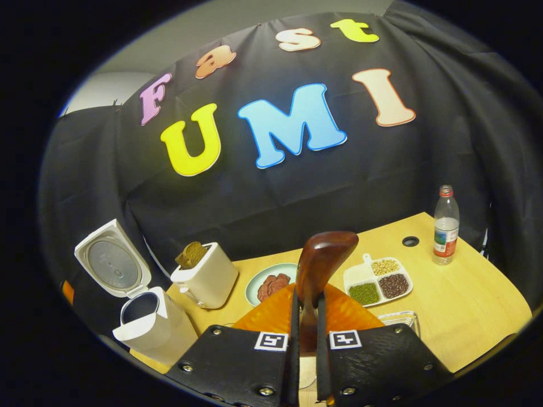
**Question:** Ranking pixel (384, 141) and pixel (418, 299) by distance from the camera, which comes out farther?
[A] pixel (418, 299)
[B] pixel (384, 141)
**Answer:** [B] pixel (384, 141)

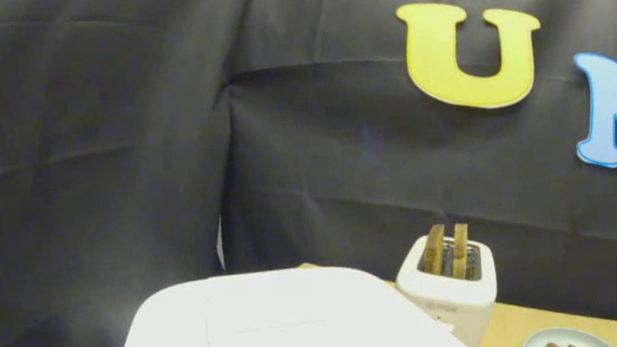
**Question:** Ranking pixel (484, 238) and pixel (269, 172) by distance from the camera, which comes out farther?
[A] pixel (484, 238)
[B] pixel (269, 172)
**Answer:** [B] pixel (269, 172)

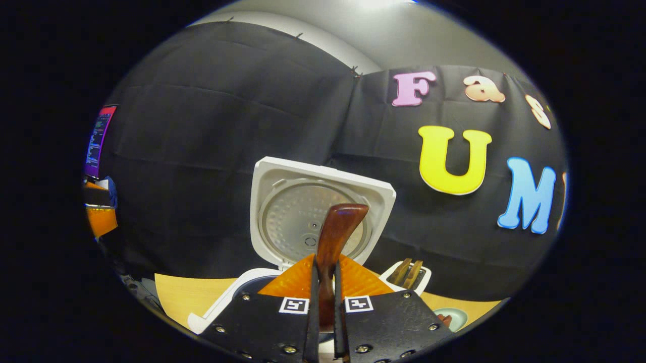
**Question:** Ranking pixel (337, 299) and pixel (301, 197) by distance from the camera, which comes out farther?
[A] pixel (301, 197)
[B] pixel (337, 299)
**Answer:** [A] pixel (301, 197)

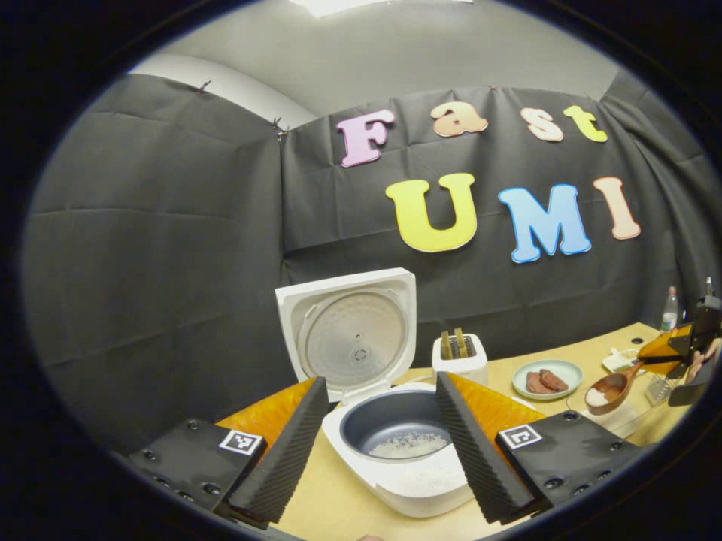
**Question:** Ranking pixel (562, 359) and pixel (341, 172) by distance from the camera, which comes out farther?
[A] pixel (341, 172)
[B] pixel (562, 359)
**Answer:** [A] pixel (341, 172)

